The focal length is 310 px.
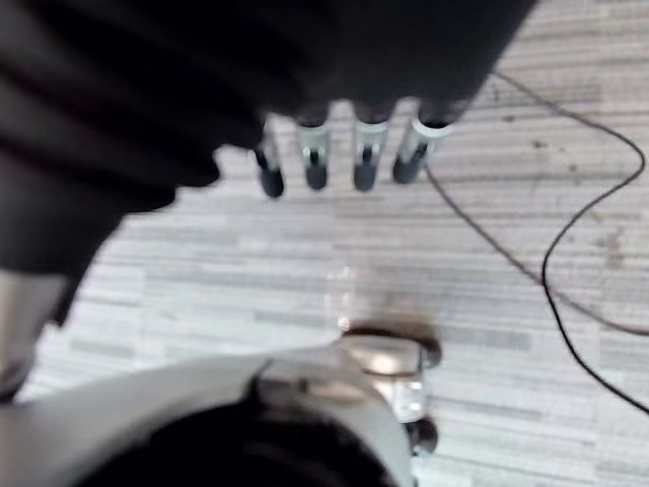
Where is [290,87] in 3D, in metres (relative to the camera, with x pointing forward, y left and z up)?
(0.063, 0.005, 0.034)

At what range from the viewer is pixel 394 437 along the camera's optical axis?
1.015 ft

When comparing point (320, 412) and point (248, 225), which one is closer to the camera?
point (320, 412)

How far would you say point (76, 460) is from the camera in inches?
4.04

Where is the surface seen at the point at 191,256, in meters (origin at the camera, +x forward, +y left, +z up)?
(0.804, 0.328, -0.002)

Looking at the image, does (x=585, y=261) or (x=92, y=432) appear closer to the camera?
(x=92, y=432)

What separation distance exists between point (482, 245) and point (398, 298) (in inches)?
7.84

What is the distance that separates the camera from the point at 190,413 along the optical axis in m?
0.162

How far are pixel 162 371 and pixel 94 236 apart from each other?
0.128m

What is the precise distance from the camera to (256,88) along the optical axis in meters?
0.062

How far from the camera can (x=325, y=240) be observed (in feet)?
2.307

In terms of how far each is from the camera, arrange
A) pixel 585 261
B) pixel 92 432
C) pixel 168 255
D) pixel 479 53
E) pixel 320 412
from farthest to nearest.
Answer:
pixel 168 255
pixel 585 261
pixel 320 412
pixel 92 432
pixel 479 53

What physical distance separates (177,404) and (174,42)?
0.504 ft

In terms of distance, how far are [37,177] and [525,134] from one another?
750mm

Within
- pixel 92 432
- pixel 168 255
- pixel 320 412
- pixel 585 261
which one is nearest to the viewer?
pixel 92 432

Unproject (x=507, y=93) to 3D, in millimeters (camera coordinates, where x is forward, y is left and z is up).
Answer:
(615, -386, 326)

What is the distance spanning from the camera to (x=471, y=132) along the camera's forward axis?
2.071 feet

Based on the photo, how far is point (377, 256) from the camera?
668 mm

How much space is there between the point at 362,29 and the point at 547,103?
0.747 meters

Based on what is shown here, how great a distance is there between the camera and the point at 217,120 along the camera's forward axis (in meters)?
0.063

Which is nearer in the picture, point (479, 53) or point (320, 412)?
point (479, 53)

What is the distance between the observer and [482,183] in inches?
24.49

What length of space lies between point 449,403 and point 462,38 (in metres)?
0.693
